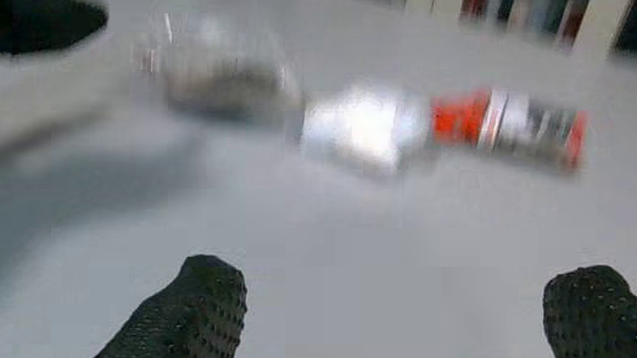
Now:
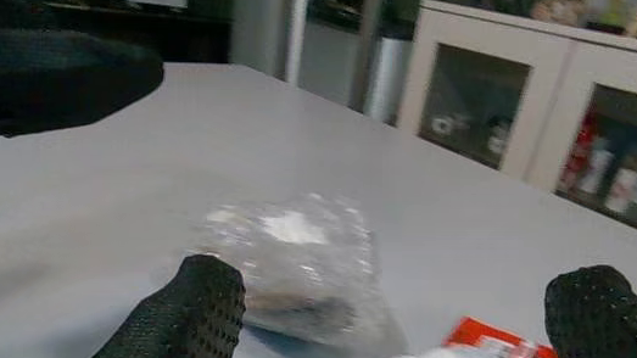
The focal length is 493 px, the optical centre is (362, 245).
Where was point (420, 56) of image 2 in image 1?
out of view
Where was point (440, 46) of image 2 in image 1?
out of view
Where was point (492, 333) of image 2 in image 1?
hidden
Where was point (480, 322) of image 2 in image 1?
hidden
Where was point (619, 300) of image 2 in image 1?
on the gripper
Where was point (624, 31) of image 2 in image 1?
out of view
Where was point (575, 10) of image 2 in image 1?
out of view
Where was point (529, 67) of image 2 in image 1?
out of view
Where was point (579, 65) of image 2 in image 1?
out of view
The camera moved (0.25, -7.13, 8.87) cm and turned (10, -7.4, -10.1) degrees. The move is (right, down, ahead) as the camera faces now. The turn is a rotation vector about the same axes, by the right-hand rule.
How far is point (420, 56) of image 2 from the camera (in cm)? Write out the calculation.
Same point in image 1: out of view, so can't triangulate
Estimated depth ≈ 106.1 cm
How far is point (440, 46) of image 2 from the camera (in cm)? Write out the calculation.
Same point in image 1: out of view, so can't triangulate
Estimated depth ≈ 103.9 cm
